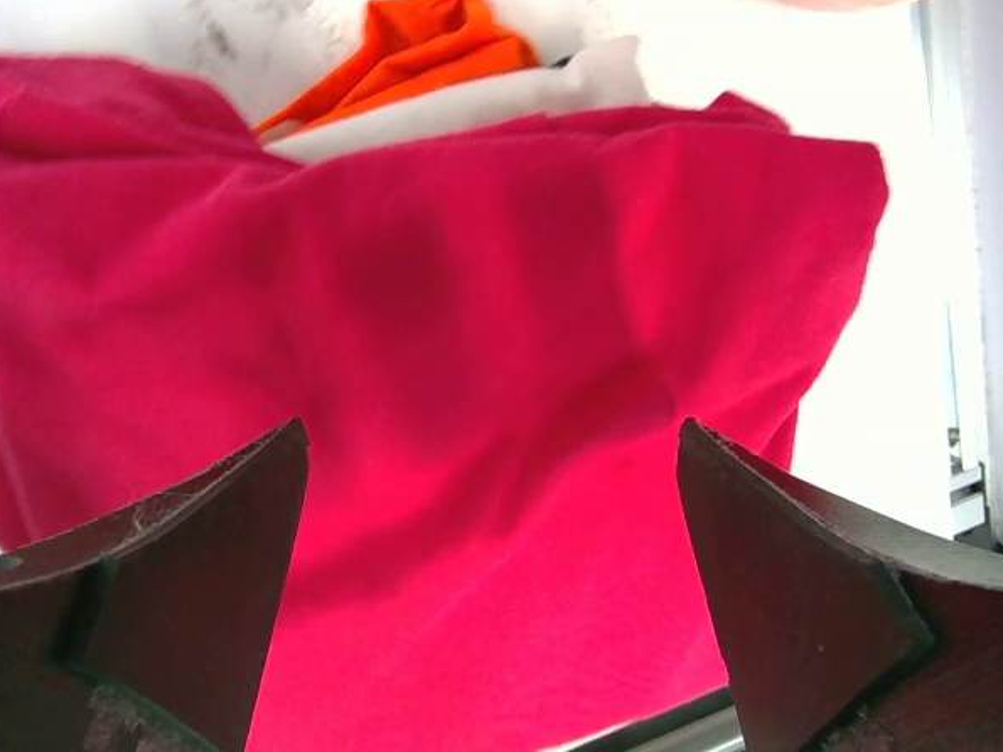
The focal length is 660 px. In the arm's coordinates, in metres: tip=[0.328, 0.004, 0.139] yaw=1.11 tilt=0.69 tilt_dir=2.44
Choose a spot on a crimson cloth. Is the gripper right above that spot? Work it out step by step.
Crimson cloth: pixel (493, 314)
Spot straight below the gripper: (478, 419)
Error right in the image ~ 0.003 m
Error up in the image ~ 0.027 m
Image right, in the arm's axes = (cos(yaw), sin(yaw)) = (cos(1.11), sin(1.11)) = (0.445, 0.896)
Image up, in the arm's axes = (-sin(yaw), cos(yaw)) = (-0.896, 0.445)
Move = error right * image right + error up * image up = 0.003 * (0.445, 0.896) + 0.027 * (-0.896, 0.445) = (-0.023, 0.015) m
Target = tip + move = (0.328, 0.004) + (-0.023, 0.015) = (0.305, 0.019) m
Length of the move = sqrt((-0.023)**2 + 0.015**2) = 0.027 m
Lined up (within 0.02 m)? 0.027 >= 0.02, so no
